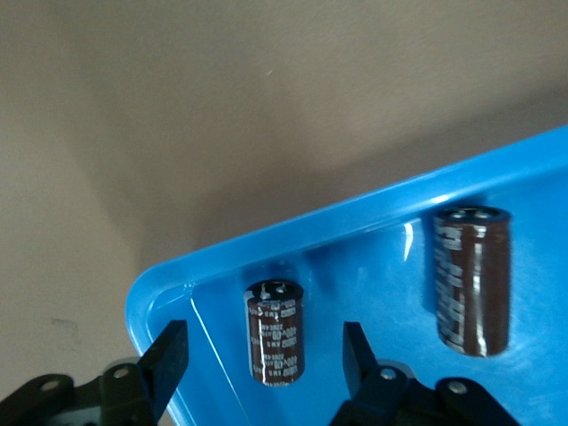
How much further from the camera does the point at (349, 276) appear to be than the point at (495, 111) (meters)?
0.030
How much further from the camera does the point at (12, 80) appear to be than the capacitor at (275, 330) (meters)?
0.026
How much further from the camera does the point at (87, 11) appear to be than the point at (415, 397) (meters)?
0.070
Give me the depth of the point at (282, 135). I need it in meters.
0.172
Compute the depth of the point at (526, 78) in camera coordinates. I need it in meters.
0.146
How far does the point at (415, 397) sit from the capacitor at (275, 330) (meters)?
0.076
